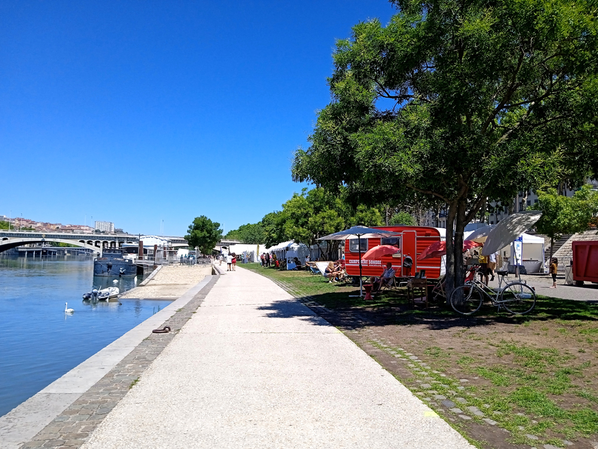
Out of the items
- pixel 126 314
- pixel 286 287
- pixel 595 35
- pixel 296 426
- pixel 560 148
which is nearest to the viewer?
pixel 296 426

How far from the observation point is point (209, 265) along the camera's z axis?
5431 cm

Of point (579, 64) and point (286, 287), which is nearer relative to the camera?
point (579, 64)

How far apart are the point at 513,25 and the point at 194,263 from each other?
53783 mm

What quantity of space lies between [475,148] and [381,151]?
6.84 feet

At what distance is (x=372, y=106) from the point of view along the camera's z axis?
11.8 m

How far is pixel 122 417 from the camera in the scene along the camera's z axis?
4.17m

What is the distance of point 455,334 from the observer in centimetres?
865

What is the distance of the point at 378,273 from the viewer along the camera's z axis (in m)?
19.8

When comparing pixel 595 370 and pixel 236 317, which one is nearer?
pixel 595 370

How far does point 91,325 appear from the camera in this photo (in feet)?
47.4

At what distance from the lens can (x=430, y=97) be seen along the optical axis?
40.6 ft

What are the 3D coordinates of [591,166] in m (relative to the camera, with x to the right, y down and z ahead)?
(7.05, -1.39, 11.25)

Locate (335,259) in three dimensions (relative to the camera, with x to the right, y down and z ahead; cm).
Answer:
(355, 338, 4509)

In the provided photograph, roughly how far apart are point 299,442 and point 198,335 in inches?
212

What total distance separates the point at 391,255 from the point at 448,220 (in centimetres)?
730

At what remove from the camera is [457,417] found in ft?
14.0

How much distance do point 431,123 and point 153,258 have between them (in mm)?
56987

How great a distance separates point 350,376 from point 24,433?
135 inches

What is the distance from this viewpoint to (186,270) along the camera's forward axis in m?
42.7

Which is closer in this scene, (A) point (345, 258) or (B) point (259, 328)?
(B) point (259, 328)

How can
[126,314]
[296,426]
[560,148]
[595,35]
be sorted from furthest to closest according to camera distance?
[126,314]
[560,148]
[595,35]
[296,426]

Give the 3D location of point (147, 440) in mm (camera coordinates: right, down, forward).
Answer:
(-1186, 1687, 3654)
